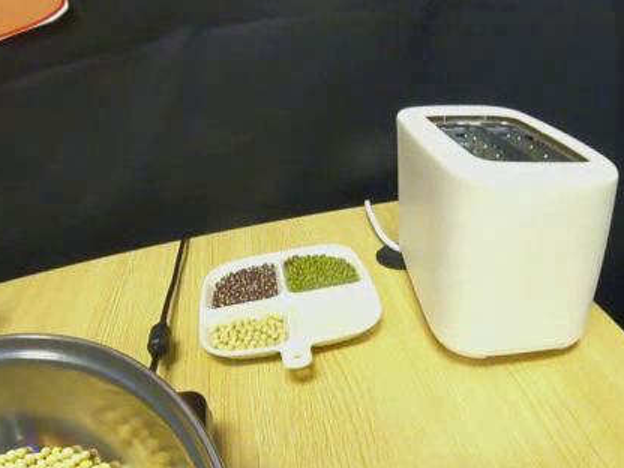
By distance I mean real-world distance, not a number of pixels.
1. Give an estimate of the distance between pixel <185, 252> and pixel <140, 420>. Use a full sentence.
The 3D distance between pixel <185, 252> and pixel <140, 420> comes to 396 millimetres.
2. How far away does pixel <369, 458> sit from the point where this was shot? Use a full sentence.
The scene depth at pixel <369, 458> is 250 millimetres.
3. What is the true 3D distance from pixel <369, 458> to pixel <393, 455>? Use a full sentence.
Pixel <393, 455> lies at a distance from pixel <369, 458> of about 14 millimetres.
